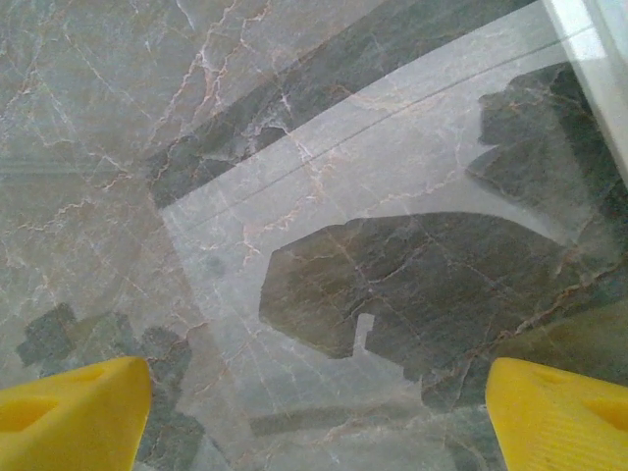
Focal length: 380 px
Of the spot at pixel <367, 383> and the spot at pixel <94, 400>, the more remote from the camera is the spot at pixel <367, 383>.
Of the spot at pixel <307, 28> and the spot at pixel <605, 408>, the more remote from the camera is the spot at pixel <307, 28>.
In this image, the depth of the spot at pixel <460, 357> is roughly 0.107 m.
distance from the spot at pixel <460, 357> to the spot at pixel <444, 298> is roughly 0.017 m
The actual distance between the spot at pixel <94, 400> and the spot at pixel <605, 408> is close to 0.096 m.
